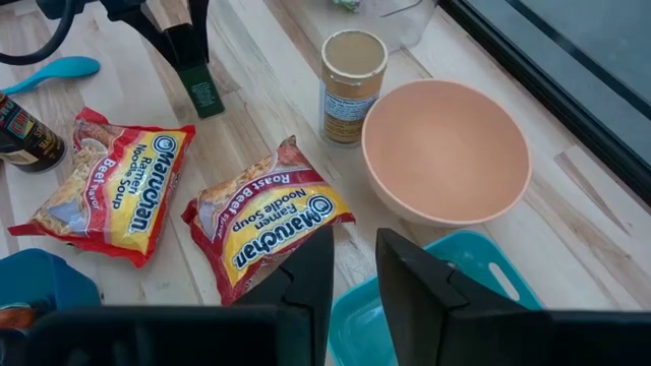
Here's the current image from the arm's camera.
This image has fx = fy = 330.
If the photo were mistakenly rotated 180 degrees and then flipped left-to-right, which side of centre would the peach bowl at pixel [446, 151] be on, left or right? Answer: right
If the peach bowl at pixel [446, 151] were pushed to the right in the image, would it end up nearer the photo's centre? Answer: no
